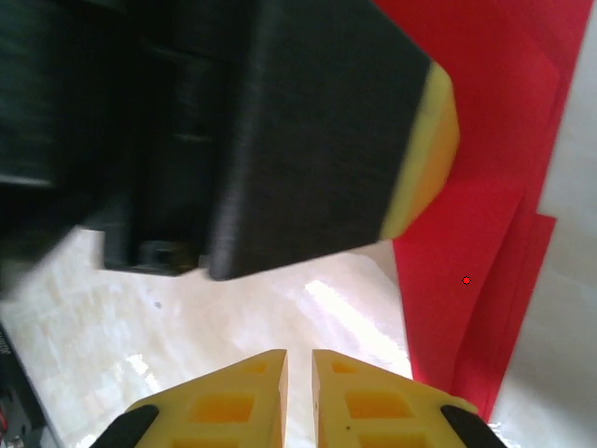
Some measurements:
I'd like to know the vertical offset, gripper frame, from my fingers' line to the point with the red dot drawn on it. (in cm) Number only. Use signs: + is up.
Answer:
+1.4
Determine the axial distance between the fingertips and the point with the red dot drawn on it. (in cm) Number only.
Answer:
1.8
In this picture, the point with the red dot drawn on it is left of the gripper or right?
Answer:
right
